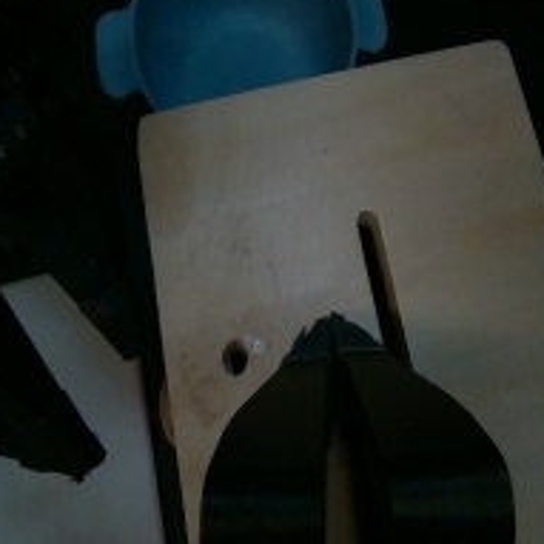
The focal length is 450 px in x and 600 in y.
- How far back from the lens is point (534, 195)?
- roughly 16.1 cm
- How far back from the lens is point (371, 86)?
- roughly 16.7 cm
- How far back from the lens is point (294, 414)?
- roughly 8.9 cm
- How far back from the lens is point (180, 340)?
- roughly 14.6 cm
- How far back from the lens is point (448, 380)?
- roughly 14.7 cm
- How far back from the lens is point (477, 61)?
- roughly 17.1 cm
